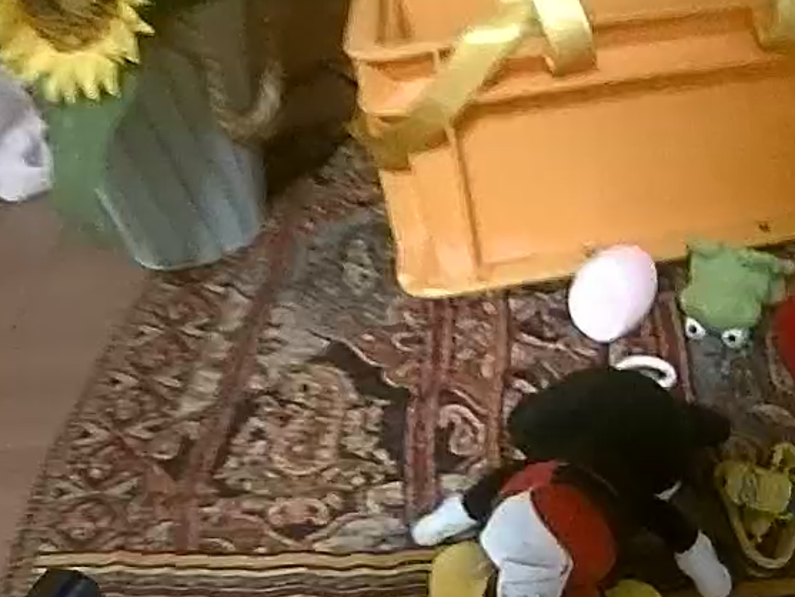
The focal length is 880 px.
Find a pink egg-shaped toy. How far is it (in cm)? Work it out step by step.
Position in the image: (613, 290)
Edges: (583, 333), (642, 250)
Span in the image = sqrt((642 - 583)^2 + (333 - 250)^2) = 102 px
True span: about 5.0 cm
Depth = focal length * true span / span in the image = 880 * 5.0 / 102 = 43.1 cm
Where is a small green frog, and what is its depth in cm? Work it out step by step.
Position in the image: (734, 290)
Edges: (716, 334), (745, 249)
Span in the image = sqrt((745 - 716)^2 + (334 - 249)^2) = 90 px
True span: about 4.2 cm
Depth = focal length * true span / span in the image = 880 * 4.2 / 90 = 41.1 cm
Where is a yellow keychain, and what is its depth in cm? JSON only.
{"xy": [770, 490], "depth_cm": 29.6}
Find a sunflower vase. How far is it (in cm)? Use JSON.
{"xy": [163, 76], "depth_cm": 44.5}
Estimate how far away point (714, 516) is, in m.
0.32
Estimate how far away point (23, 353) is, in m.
0.50
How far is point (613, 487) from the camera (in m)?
0.28
